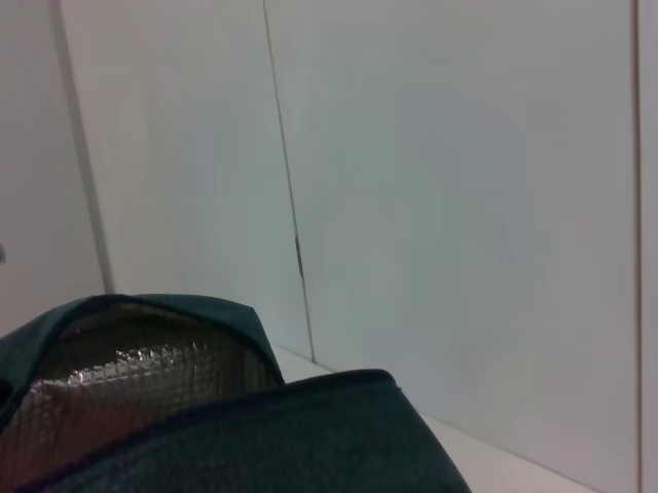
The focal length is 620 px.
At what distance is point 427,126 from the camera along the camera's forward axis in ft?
1.535

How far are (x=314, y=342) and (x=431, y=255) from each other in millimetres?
238

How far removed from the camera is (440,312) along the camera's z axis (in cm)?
50.8

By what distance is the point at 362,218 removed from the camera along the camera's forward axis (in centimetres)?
55.5

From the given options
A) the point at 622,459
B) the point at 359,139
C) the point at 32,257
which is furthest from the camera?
the point at 32,257

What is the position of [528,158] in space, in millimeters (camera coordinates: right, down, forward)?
(125, -59, 406)

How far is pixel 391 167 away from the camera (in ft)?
1.671

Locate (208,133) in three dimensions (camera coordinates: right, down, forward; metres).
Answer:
(-0.157, -0.143, 0.768)

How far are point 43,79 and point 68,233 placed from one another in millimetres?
315

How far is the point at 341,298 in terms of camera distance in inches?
24.26

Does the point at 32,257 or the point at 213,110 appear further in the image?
the point at 32,257

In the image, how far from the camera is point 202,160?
80.2 centimetres

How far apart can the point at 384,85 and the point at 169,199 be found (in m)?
0.534

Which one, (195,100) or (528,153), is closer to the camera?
(528,153)

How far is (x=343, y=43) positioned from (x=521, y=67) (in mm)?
175

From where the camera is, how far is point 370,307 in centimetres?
58.3

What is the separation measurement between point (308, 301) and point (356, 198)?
16.1 cm

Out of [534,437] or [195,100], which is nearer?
[534,437]

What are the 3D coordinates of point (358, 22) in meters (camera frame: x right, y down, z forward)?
(0.018, -0.181, 0.498)

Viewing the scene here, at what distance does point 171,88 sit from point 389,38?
441 mm

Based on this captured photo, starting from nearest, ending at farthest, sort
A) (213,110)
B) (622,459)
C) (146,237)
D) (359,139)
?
(622,459)
(359,139)
(213,110)
(146,237)

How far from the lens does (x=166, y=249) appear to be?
100.0 centimetres

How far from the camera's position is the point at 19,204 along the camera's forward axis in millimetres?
1269
